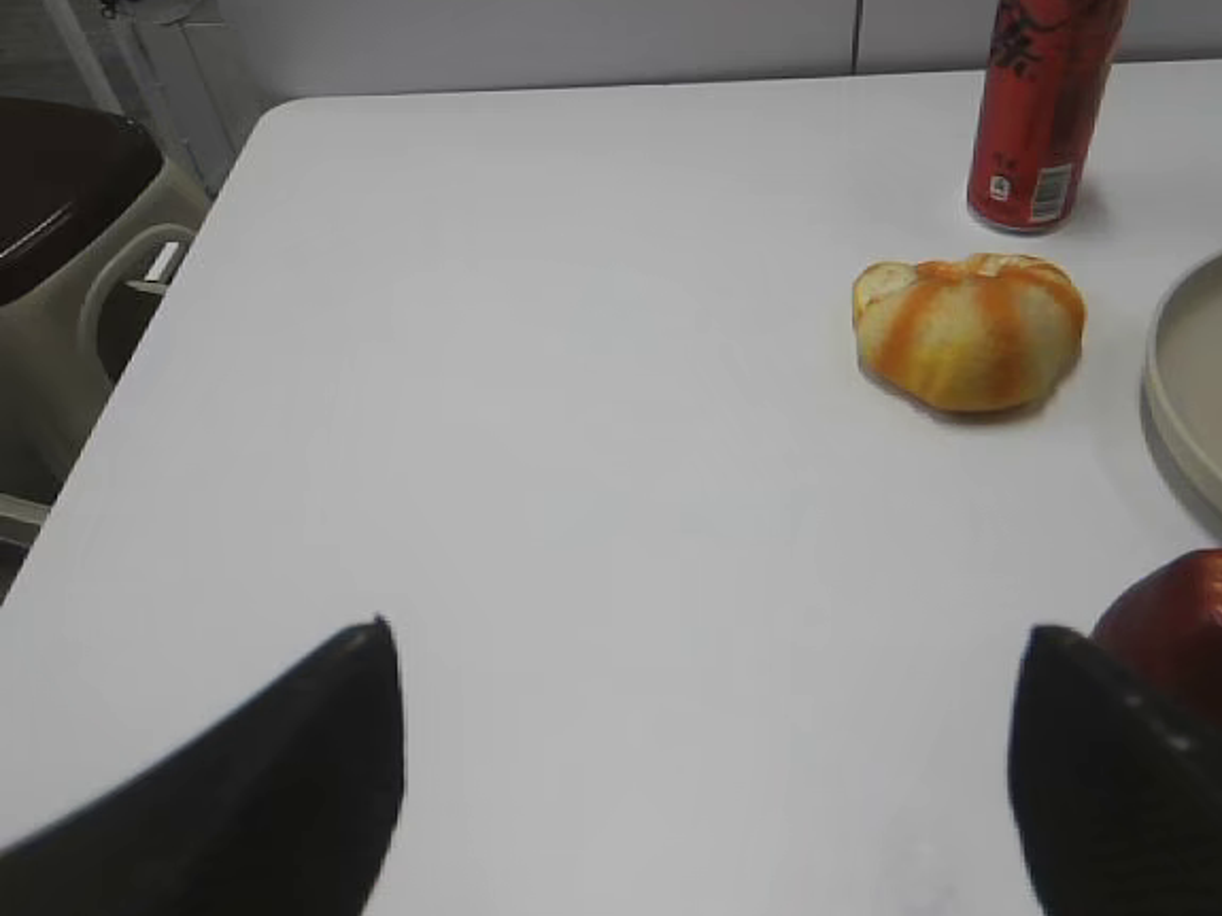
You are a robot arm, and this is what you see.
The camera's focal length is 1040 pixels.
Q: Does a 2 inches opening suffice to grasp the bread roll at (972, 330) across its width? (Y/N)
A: N
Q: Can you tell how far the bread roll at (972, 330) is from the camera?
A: Roughly 17.6 inches
